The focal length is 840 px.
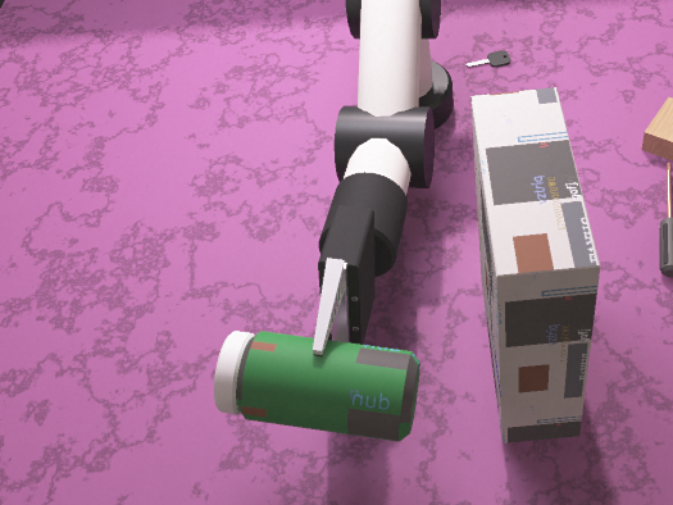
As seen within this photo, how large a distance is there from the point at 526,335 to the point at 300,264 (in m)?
0.30

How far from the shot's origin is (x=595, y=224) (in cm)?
75.0

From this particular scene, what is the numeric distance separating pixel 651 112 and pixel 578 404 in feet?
1.24

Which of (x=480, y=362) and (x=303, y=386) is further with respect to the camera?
(x=480, y=362)

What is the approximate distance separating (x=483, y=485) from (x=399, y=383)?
13.6 centimetres

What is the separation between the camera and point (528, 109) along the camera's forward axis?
553 mm

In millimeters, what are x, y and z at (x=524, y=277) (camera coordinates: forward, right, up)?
(473, 107, -14)

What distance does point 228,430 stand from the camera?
68.4 cm

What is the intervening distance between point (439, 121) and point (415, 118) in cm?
13.8

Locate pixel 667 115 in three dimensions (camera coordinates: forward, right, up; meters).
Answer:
(0.788, 0.320, 0.133)

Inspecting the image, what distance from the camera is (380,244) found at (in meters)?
0.65

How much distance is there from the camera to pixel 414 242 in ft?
2.53

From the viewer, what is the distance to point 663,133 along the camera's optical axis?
774 mm

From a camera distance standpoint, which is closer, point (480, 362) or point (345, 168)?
point (480, 362)

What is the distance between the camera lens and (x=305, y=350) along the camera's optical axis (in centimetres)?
56.0

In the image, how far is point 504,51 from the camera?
918 mm
